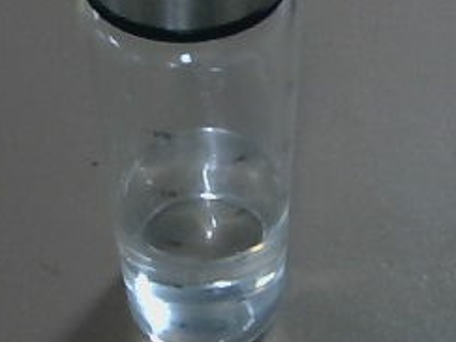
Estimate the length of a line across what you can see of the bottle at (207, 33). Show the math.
True span: about 5.4 cm
Endpoints: (90, 40), (296, 29)
Apparent span = sqrt((296 - 90)^2 + (40 - 29)^2) = 206 px
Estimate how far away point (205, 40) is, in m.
0.209
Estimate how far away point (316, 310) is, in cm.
32.7
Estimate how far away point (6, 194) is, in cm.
35.7
